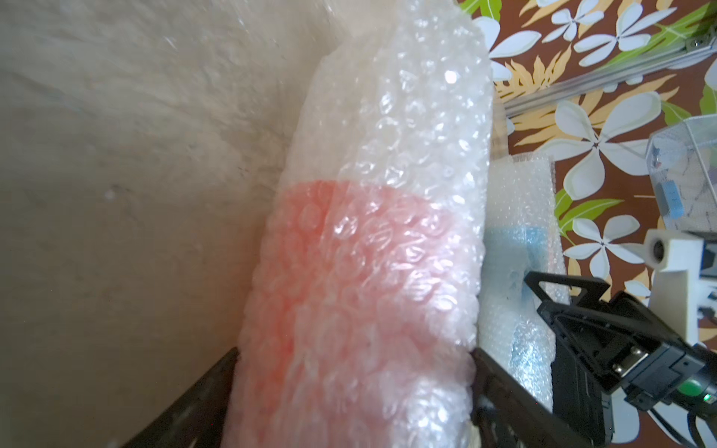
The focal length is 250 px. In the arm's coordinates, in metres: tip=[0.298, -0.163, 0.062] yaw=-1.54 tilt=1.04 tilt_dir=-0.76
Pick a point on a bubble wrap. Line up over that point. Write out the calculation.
Bubble wrap: at (407, 96)
Spot straight below the gripper: (357, 363)
Gap right in the image ≈ -0.010 m (measured in the arm's xy plane; from this camera angle, the point appears right of the landing spot)
Gap up in the image ≈ 0.085 m
Image right, in the arm's axes = (cos(yaw), sin(yaw)) = (cos(-1.54), sin(-1.54)) = (0.031, -1.000)
Image up, in the arm's axes = (-sin(yaw), cos(yaw)) = (1.000, 0.031)
Move = gap right * image right + gap up * image up = -0.010 * (0.031, -1.000) + 0.085 * (1.000, 0.031) = (0.085, 0.013) m
Target = tip + move = (0.298, -0.163) + (0.085, 0.013) = (0.383, -0.150) m
Distance to move = sqrt(0.085^2 + 0.013^2) = 0.086 m
Lined up before the move (within 0.02 m)? 0.086 >= 0.02, so no
